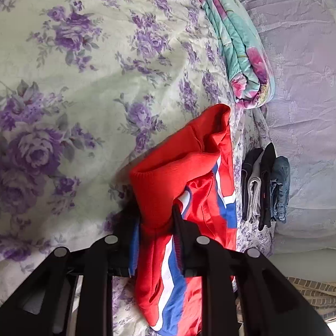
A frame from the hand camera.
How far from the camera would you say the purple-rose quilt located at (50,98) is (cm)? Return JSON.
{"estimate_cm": 6.9}
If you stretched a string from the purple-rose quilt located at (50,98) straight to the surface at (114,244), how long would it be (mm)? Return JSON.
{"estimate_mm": 86}
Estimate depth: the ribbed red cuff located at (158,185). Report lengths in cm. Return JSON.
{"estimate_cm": 11.1}
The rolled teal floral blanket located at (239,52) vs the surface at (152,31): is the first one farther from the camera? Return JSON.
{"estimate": true}
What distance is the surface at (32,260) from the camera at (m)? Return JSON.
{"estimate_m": 0.057}
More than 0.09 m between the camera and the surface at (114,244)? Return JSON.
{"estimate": false}
